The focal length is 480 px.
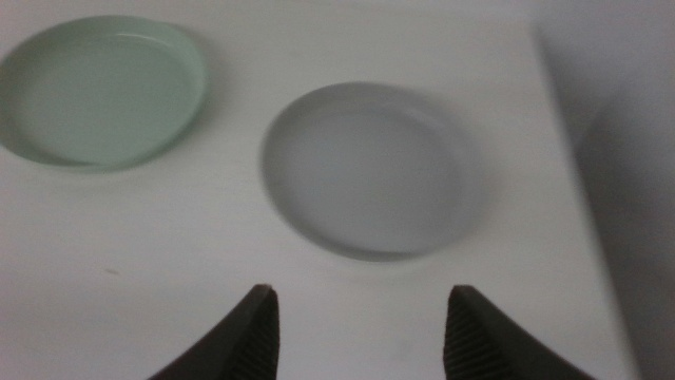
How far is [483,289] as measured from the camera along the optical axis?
1.188 feet

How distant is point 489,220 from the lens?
394 mm

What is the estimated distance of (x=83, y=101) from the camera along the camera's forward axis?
44.7cm

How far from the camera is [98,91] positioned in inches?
17.90

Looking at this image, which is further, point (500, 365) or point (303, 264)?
point (303, 264)

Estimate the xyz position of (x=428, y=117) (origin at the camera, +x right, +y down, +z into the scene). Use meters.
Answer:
(0.086, -0.067, 0.451)

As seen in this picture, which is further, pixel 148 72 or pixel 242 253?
pixel 148 72

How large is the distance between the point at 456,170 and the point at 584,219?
4.39 inches

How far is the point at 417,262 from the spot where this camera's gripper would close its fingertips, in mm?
260

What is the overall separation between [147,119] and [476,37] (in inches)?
13.72

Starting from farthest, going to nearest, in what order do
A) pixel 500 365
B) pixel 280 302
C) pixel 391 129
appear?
pixel 391 129, pixel 280 302, pixel 500 365

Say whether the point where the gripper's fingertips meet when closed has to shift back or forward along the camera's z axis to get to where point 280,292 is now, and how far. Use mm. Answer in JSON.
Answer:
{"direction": "forward", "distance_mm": 237}

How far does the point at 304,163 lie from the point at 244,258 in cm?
10.0

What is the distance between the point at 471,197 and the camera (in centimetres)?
40.3

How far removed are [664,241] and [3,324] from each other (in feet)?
2.078

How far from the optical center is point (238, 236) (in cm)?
37.9

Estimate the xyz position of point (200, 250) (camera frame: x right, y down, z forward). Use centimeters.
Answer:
(-10.6, 4.8, 37.1)

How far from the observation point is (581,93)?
24.70 inches

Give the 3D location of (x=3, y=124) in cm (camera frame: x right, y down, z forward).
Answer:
(-29.7, -5.8, 42.5)

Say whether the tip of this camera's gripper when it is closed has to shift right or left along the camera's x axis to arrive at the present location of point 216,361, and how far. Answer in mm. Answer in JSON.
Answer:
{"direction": "left", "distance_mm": 26}

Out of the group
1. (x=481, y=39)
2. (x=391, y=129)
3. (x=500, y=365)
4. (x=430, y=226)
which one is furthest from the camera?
(x=481, y=39)

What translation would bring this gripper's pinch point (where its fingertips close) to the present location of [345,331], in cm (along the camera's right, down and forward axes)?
(-0.1, 7.1, 22.3)

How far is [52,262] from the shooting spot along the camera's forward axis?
1.185 feet

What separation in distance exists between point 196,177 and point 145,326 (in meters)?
0.128

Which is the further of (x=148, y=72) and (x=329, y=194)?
(x=148, y=72)

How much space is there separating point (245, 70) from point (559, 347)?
14.48 inches

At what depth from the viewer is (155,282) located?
0.356m
